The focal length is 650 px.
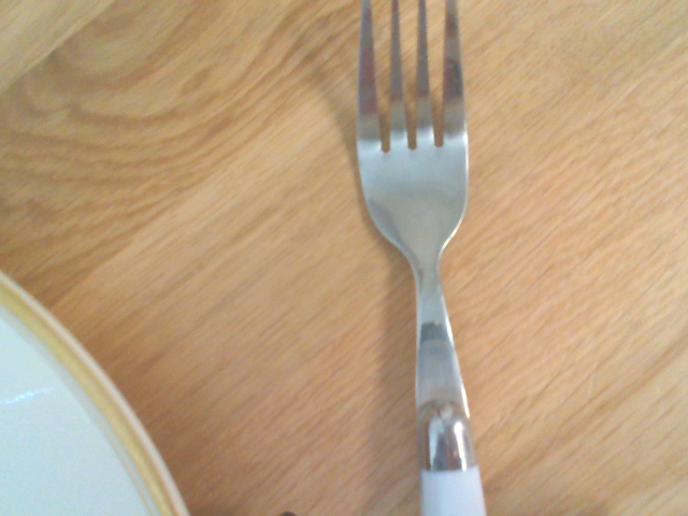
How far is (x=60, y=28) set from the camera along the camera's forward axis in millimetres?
168

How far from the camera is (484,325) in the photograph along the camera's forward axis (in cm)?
16.1

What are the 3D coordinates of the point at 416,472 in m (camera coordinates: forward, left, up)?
(0.158, -0.017, -0.053)

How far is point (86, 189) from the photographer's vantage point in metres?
0.164

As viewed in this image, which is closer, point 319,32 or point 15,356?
point 15,356

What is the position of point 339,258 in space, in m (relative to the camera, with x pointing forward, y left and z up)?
(0.163, 0.002, -0.002)

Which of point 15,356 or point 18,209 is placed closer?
point 15,356

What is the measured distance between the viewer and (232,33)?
16.8 centimetres

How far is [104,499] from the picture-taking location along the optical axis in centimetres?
13.7

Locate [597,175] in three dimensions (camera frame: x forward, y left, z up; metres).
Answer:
(0.164, -0.063, 0.019)

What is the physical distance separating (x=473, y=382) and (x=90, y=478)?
89 mm

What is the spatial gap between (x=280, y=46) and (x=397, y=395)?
3.66 inches

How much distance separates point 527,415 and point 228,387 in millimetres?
73

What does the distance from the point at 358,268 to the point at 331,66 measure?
2.07 inches

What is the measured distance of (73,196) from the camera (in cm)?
16.4

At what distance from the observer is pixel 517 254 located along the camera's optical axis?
0.532 ft

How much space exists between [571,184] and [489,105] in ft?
0.093

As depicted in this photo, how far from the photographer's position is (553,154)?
0.540 ft

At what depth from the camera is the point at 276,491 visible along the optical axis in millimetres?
158

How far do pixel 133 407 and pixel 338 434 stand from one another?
0.050 m

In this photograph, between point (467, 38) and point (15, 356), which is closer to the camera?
point (15, 356)
